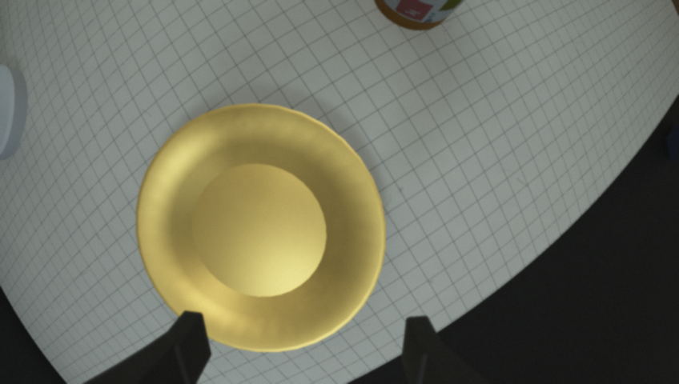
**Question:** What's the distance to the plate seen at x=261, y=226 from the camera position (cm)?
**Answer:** Maybe 18.9 cm.

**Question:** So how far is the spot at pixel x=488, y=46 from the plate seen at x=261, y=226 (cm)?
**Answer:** About 20.2 cm apart.

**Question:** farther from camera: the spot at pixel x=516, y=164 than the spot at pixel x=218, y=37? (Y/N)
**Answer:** Y

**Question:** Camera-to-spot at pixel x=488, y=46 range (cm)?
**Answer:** The camera is 18.7 cm from the spot at pixel x=488, y=46.

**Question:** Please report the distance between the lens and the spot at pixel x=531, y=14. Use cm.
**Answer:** It's about 18.5 cm away.

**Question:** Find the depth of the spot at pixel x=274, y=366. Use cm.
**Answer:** 20.8 cm or so.

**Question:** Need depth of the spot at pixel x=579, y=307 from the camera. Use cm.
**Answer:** About 96.7 cm from the camera.

